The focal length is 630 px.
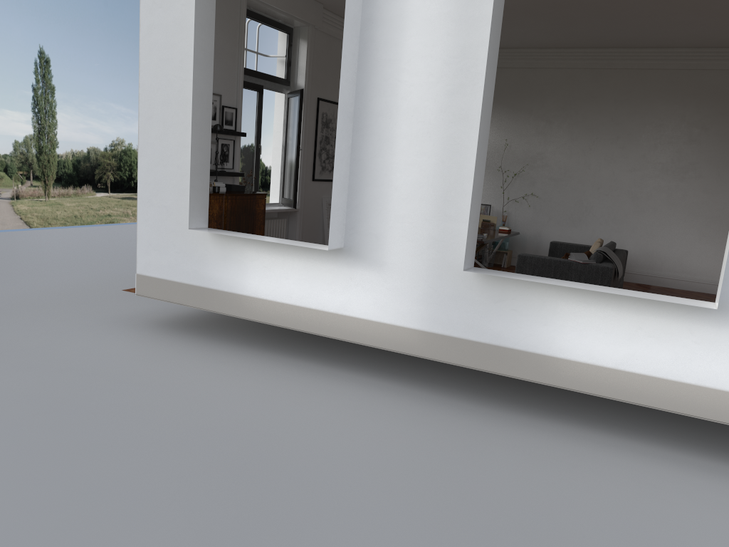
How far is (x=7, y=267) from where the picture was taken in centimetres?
1009

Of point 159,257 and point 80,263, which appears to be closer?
point 159,257

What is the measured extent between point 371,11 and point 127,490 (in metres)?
4.31

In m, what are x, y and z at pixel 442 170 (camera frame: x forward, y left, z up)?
(5.45, -0.67, 1.01)

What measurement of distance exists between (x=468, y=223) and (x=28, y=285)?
22.1 ft

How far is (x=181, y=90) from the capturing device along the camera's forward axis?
6588 millimetres

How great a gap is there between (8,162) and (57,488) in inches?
274

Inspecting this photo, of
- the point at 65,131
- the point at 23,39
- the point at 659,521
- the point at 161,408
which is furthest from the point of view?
the point at 65,131

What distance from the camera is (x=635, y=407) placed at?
6068 mm

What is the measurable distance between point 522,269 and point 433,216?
3.44 metres

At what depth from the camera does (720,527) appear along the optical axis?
4.00m

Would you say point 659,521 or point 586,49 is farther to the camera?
point 586,49

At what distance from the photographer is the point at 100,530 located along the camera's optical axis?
11.3ft

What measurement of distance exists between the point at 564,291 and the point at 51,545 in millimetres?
3965

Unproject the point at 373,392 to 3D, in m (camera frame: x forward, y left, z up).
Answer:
(5.89, -0.08, -0.98)

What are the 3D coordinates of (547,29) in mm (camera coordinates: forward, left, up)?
(9982, -2899, 4074)

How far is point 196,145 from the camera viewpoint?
6.32 meters

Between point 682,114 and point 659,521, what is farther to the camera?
point 682,114

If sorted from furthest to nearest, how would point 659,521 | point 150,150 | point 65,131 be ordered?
point 65,131 → point 150,150 → point 659,521

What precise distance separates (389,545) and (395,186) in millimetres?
3186

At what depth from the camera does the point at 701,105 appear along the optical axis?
34.3ft

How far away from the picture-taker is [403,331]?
5.83 m

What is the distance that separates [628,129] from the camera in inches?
433
